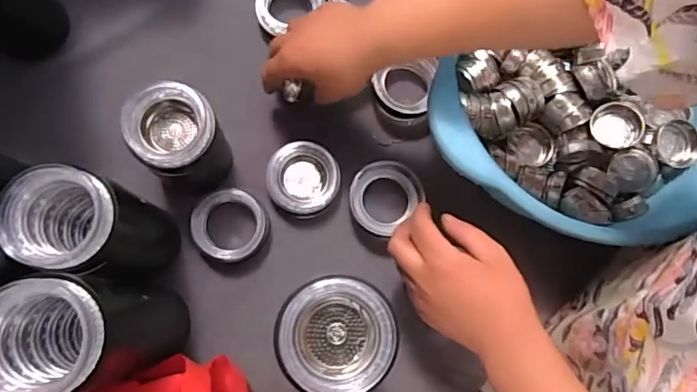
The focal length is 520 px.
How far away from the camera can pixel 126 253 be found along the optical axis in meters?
0.390

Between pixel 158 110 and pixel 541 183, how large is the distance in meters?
0.338

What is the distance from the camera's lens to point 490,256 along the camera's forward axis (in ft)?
1.216

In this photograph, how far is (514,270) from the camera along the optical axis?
361 mm

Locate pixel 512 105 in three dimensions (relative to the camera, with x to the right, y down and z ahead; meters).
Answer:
(0.151, -0.083, 0.472)

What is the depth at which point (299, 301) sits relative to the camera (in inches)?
11.40

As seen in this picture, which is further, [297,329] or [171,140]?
[171,140]

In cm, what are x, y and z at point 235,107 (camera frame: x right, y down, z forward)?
(-12.8, -10.0, 59.3)

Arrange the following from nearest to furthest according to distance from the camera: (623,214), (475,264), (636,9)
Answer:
(636,9) < (475,264) < (623,214)

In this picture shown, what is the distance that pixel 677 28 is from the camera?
27.2 centimetres

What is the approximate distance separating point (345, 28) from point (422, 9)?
0.208 feet

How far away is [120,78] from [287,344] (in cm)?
38.5

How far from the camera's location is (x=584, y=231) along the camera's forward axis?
393 millimetres

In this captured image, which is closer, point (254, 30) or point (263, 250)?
point (263, 250)

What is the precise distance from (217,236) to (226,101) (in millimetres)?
182

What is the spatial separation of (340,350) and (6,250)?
202 mm

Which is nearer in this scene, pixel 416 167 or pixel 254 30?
pixel 416 167

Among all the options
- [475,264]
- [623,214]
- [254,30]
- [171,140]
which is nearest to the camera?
[475,264]

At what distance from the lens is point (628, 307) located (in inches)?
14.37

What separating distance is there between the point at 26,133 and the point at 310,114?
0.932 feet

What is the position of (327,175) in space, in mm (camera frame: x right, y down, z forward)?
(-20, -19, 485)

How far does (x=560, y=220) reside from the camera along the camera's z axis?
0.396 metres

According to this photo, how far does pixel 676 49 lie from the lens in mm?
277
